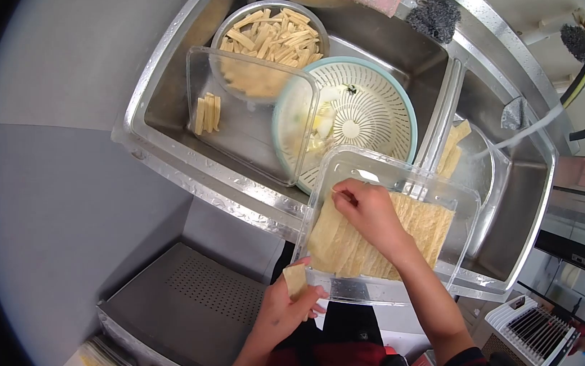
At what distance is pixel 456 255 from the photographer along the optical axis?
0.583m

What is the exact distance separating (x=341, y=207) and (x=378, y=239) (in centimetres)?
6.7

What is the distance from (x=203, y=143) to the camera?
20.01 inches

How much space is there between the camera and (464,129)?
42.8 cm

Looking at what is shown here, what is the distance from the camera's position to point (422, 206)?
33.3cm

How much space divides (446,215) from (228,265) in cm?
105.9

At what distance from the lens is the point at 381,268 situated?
13.75 inches

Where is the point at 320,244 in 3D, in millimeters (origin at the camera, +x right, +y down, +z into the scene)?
(44, 98, 342)

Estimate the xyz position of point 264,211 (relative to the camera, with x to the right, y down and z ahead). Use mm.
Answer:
(-45, 46, 356)

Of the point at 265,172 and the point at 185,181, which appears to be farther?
the point at 265,172

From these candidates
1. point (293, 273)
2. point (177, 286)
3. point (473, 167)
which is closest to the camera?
point (293, 273)

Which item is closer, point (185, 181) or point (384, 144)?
point (185, 181)

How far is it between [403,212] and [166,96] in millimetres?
519

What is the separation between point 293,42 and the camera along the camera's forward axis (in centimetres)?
43.6

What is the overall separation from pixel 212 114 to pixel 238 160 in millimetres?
136

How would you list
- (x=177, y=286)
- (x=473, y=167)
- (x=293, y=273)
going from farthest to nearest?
(x=177, y=286), (x=473, y=167), (x=293, y=273)

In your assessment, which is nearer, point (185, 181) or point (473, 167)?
point (185, 181)

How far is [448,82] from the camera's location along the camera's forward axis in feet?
1.044

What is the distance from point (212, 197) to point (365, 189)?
9.40 inches

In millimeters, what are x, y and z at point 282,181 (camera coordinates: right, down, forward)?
(-19, -3, 452)

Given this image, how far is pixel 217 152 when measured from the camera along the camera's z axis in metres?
0.492

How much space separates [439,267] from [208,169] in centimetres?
49.1

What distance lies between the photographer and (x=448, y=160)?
0.443 meters
